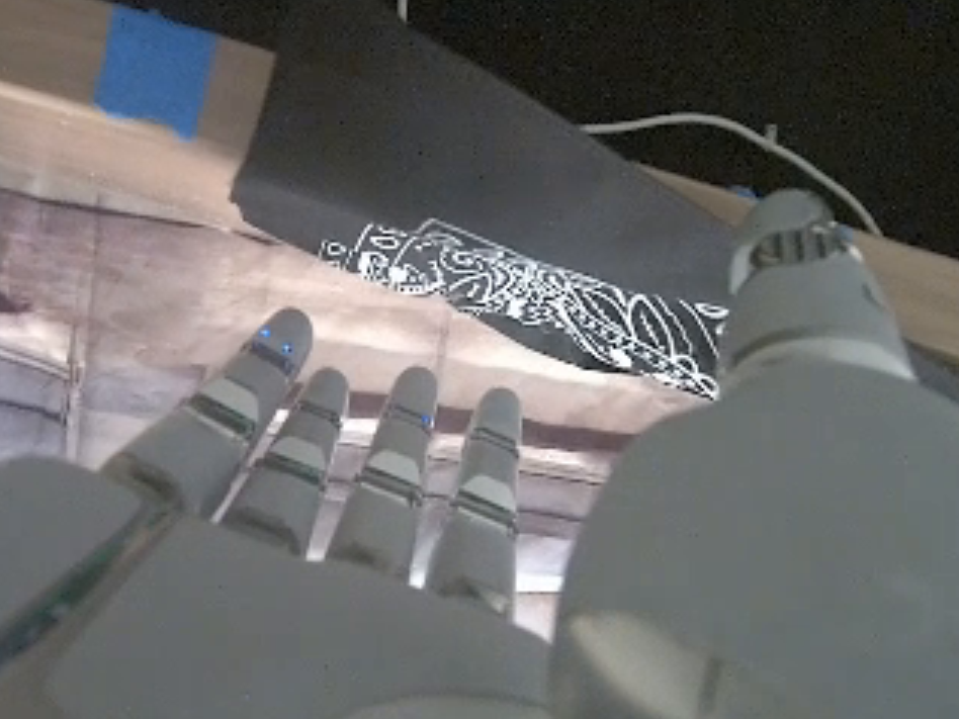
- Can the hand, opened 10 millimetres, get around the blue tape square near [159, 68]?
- no
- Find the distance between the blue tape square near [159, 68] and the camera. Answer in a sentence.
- From where the picture was taken, the blue tape square near [159, 68] is about 6.3 inches away.
